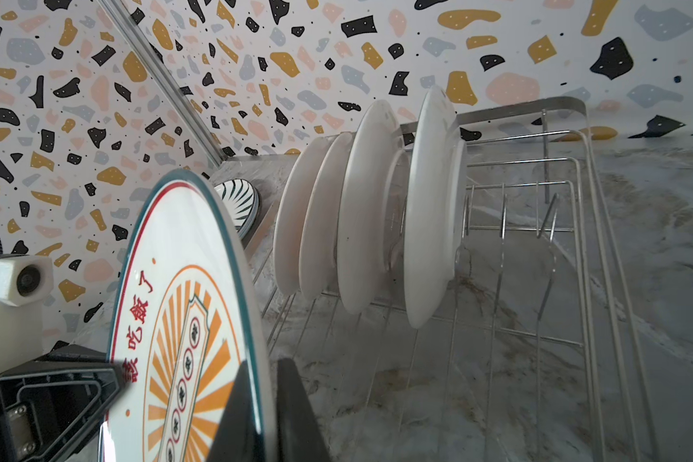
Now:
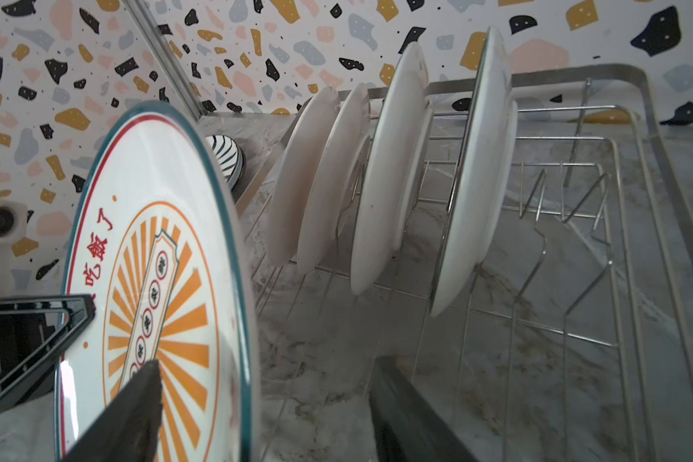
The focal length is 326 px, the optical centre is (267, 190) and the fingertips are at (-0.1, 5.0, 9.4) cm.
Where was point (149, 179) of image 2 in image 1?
[183, 243]
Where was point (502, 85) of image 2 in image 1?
[442, 131]
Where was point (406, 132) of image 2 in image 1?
[375, 174]
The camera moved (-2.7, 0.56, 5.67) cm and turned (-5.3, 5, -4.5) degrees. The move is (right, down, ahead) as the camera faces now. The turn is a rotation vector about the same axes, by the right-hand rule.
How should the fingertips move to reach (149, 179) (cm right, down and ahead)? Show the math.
Match in image 1: (183, 243)
Lens distortion: small, but non-square pixels can throw off triangulation
Depth by eye ≈ 16.0 cm
Right of the camera = (x − centre x) × depth / focal length = (149 − 267) × 16.0 / 326 = -5.8 cm
Down from the camera = (y − centre y) × depth / focal length = (179 − 190) × 16.0 / 326 = -0.5 cm
From the fingertips = (right, down, depth) − fingertips = (-5.8, -0.5, 16.0) − (-0.1, 5.0, 9.4) = (-5.7, -5.5, 6.6) cm
Between the fingers? no
